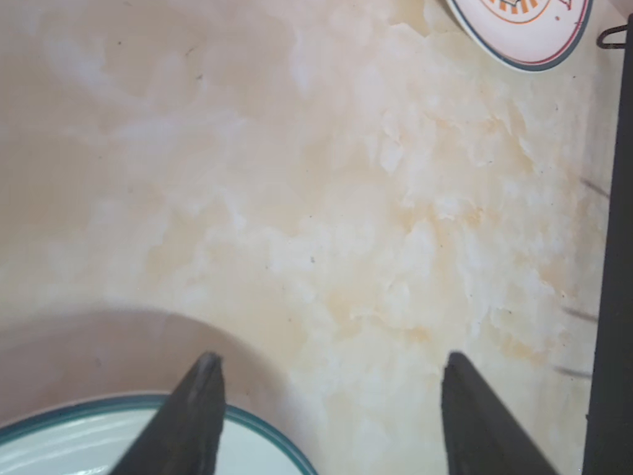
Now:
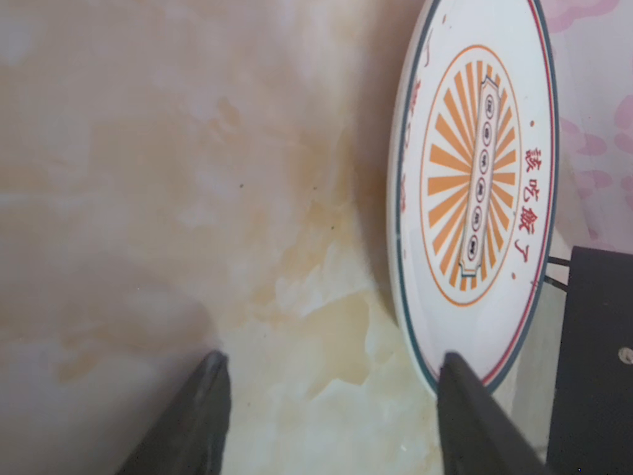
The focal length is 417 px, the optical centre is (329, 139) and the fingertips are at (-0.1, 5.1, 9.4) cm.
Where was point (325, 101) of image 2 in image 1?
out of view
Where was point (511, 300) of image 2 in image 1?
[556, 31]
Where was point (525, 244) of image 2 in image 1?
out of view
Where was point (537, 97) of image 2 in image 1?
out of view
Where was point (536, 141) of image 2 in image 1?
out of view
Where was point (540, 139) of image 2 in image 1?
out of view
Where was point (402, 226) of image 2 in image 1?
out of view
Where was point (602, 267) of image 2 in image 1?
out of view
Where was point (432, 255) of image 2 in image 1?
out of view
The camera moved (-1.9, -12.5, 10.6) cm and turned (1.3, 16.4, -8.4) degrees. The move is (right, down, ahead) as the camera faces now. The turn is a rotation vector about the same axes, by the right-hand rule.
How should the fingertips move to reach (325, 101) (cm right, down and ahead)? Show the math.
Same point in image 1: out of view, so can't triangulate
Estimated depth ≈ 12.3 cm
Right of the camera = (x - centre x) * depth / focal length = (325 - 329) * 12.3 / 417 = -0.1 cm
Down from the camera = (y - centre y) * depth / focal length = (101 - 139) * 12.3 / 417 = -1.1 cm
Offset = (right, down, depth) - fingertips = (-0.1, -1.1, 12.3) - (-0.1, 5.1, 9.4) = (0.0, -6.2, 2.9) cm
Between the fingers? no
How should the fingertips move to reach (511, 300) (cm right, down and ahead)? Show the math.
Same point in image 1: (556, 31)
Lens distortion: small, but non-square pixels can throw off triangulation
Estimated depth ≈ 22.1 cm
Right of the camera ≈ 9.7 cm
Down from the camera ≈ 8.0 cm
Offset = (right, down, depth) - fingertips = (9.7, 8.0, 22.1) - (-0.1, 5.1, 9.4) = (9.8, 2.9, 12.7) cm
Between the fingers? no
